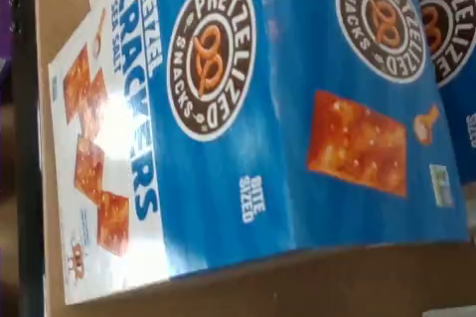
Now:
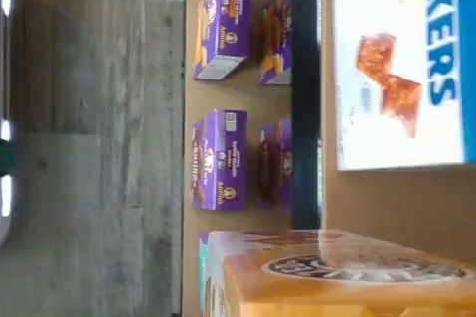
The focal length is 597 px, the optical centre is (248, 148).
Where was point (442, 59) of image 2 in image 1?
[143, 170]
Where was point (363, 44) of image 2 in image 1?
[78, 161]
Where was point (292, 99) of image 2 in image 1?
[19, 229]
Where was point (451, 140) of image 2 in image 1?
[158, 256]
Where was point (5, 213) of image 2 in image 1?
out of view
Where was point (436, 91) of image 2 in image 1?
[141, 205]
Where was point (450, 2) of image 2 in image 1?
[146, 111]
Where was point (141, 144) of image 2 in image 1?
out of view
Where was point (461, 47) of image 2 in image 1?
[157, 155]
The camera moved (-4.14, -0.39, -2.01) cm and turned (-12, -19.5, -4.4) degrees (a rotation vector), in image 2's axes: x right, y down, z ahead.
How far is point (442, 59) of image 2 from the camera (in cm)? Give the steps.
In image 1: (143, 170)
Lens distortion: small
Corrected for the turn = (143, 170) rotated by (12, 19.5, 4.4) degrees = (352, 43)
Shift in x = 352 − 442 = -90 px
Pixels from centre = 352 − 248 = 104 px
Depth = (focal length × move right − pixels from centre × move ahead) / shift = (597 × (-4.14) − 104 × (-2.01)) / (-90) = (-2471.58 − (-209.04)) / (-90) = -2262.54 / (-90) = 25.1 cm
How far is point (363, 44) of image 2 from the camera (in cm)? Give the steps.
In image 1: (78, 161)
Lens distortion: small
Corrected for the turn = (78, 161) rotated by (12, 19.5, 4.4) degrees = (289, 30)
Shift in x = 289 − 363 = -74 px
Pixels from centre = 289 − 248 = 41 px
Depth = (focal length × move right − pixels from centre × move ahead) / shift = (597 × (-4.14) − 41 × (-2.01)) / (-74) = (-2471.58 − (-82.41)) / (-74) = -2389.17 / (-74) = 32.3 cm
